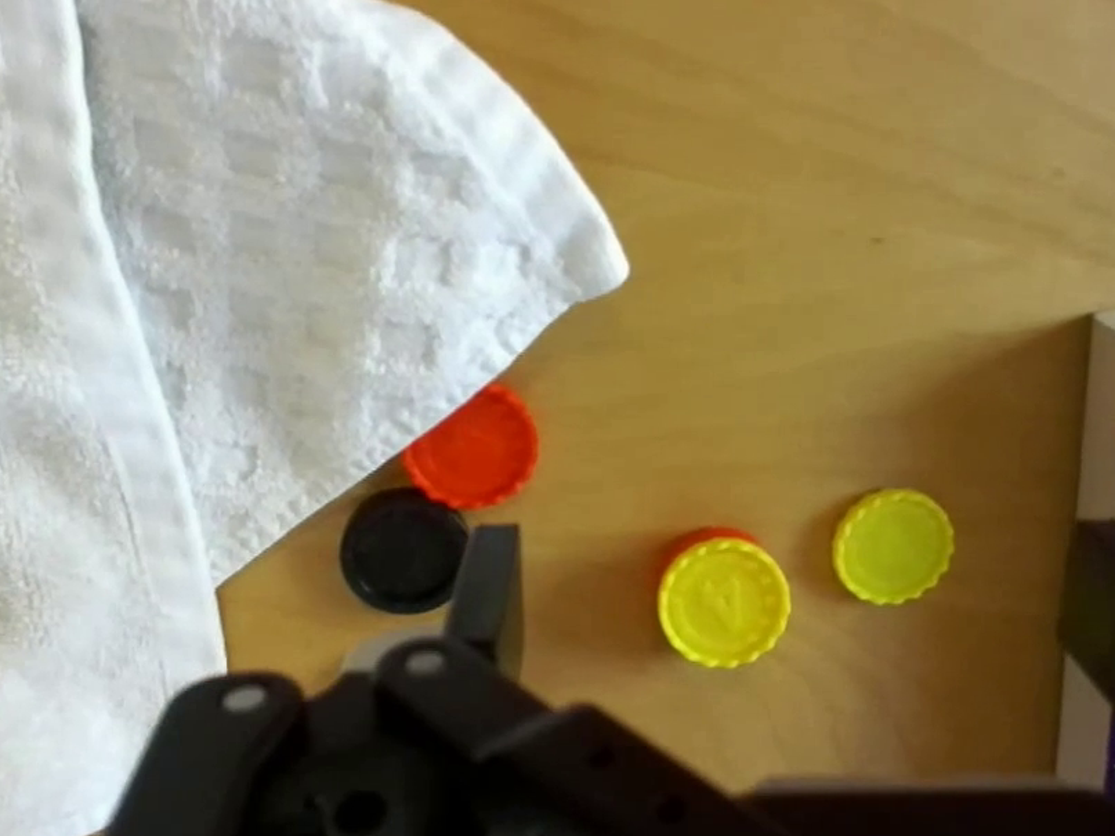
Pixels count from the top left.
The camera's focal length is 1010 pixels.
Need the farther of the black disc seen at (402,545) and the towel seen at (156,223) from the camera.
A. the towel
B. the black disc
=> B
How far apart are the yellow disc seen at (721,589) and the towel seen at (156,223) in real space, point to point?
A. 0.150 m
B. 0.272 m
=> A
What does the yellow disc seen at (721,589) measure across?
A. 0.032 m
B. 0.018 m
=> A
